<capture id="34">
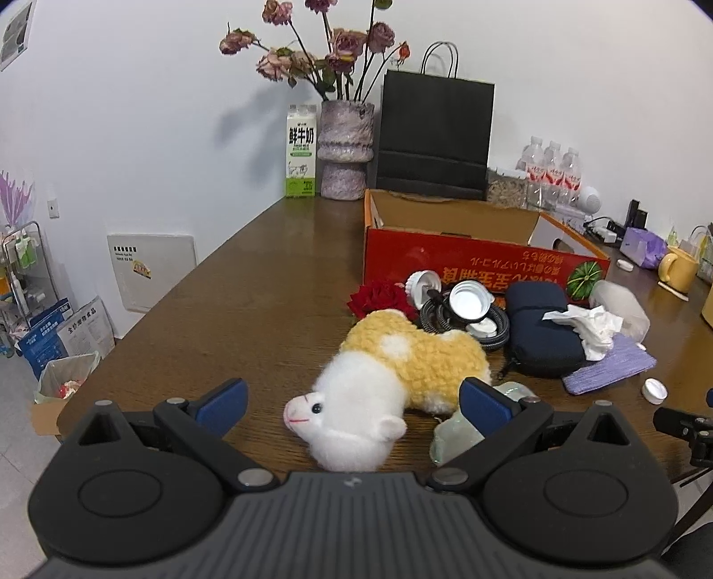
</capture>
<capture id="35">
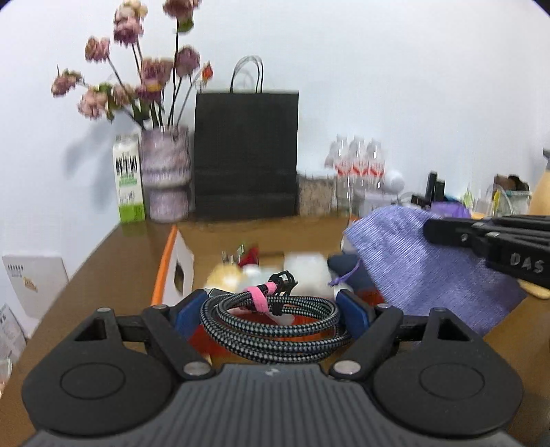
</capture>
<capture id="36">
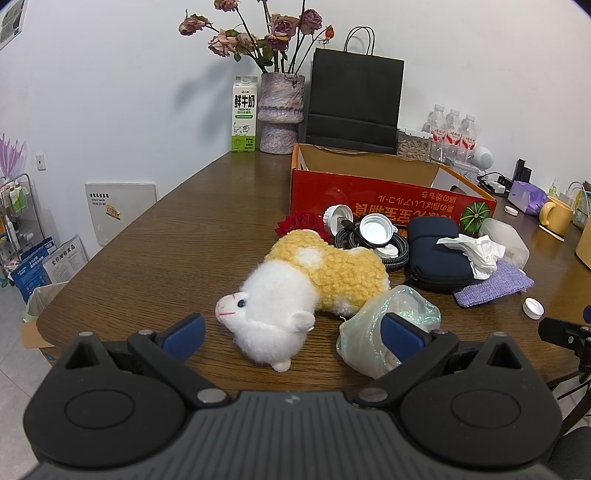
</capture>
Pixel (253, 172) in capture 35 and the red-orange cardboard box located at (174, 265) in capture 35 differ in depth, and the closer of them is the red-orange cardboard box located at (174, 265) in capture 35.
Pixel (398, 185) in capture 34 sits 28.8 inches from the camera.
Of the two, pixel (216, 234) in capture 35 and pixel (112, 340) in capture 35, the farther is pixel (216, 234) in capture 35.
